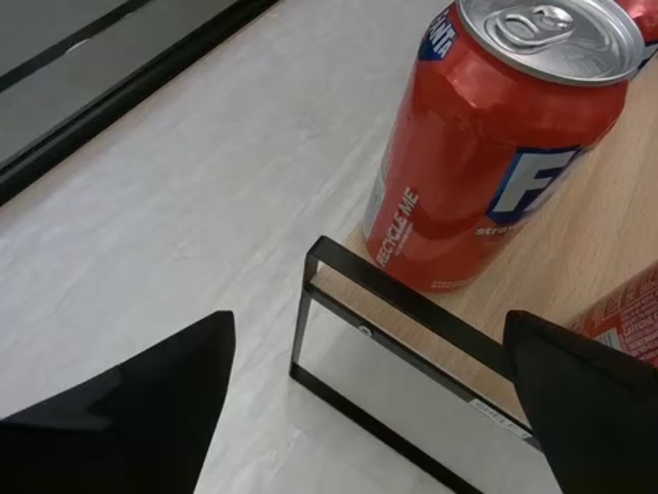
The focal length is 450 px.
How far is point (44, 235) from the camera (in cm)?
36.8
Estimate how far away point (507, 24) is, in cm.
12.2
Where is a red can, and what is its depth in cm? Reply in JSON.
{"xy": [494, 137], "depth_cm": 12.5}
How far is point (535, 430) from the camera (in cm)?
9.2
